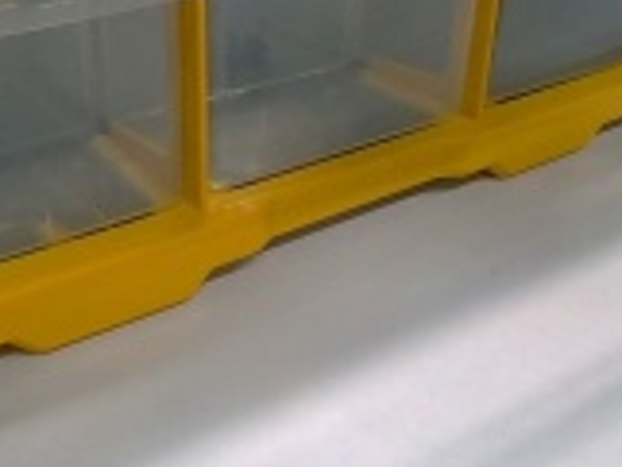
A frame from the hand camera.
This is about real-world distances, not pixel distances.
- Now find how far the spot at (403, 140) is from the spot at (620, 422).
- 120 millimeters.
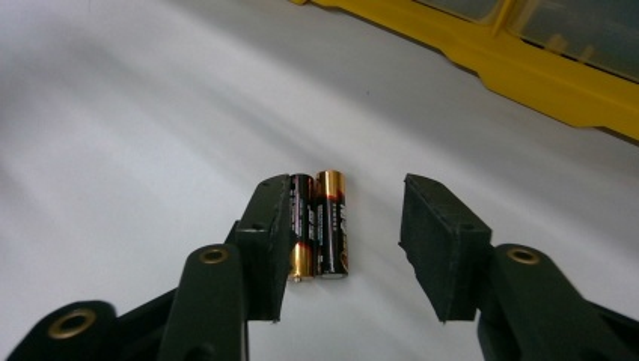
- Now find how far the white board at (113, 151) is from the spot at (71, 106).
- 57 millimeters.
